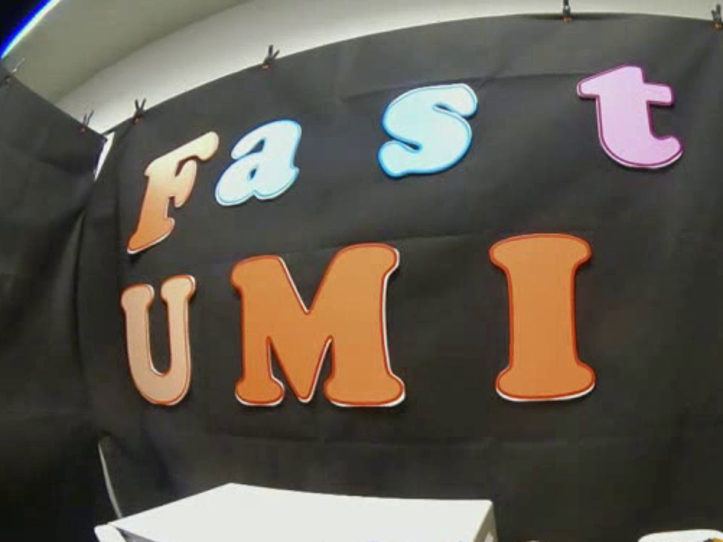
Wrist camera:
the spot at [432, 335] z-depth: 764 mm
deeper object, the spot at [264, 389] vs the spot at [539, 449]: The spot at [264, 389]
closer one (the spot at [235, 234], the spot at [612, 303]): The spot at [612, 303]
